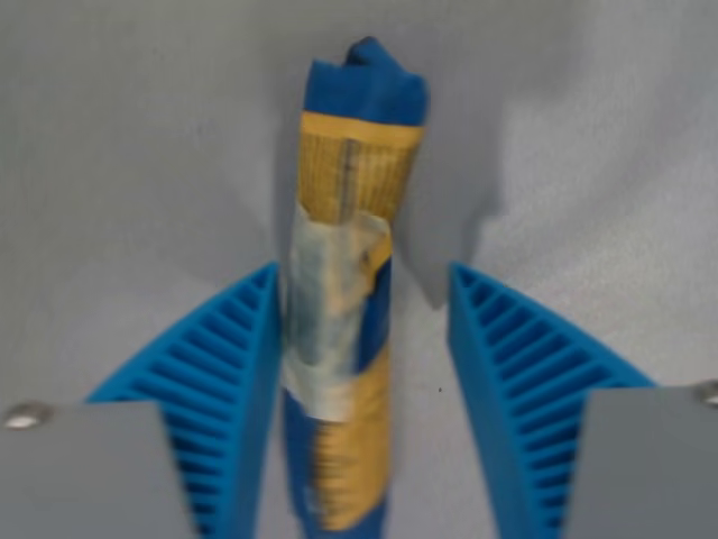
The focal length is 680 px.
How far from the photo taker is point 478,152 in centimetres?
19.4

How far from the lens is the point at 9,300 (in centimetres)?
21.0

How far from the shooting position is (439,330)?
21.6 centimetres

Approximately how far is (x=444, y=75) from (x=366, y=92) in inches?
1.59

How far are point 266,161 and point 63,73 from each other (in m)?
0.058

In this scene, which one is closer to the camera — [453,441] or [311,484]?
[311,484]

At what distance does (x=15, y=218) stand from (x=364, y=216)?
10.8 centimetres

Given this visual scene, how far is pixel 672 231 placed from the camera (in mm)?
204

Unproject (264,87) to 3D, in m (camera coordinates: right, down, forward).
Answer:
(-0.027, -0.052, 0.187)

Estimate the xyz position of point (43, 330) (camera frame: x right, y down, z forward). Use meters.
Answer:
(-0.100, 0.017, 0.214)

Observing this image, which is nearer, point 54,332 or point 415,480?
point 54,332

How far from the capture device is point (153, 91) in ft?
0.613

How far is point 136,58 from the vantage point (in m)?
0.184

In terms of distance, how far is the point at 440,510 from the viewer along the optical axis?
0.243m

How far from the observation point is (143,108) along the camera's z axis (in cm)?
18.9

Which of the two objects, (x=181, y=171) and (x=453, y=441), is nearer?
(x=181, y=171)

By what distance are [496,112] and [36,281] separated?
14.5 cm

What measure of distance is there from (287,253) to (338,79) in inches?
2.46

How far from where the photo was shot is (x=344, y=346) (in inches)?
7.04

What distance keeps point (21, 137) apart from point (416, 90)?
114 millimetres

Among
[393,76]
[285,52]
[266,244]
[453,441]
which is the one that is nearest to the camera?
[393,76]

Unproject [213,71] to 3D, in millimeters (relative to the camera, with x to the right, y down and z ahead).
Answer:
(-40, -56, 185)

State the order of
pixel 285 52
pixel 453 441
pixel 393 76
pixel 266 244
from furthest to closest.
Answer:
pixel 453 441, pixel 266 244, pixel 285 52, pixel 393 76
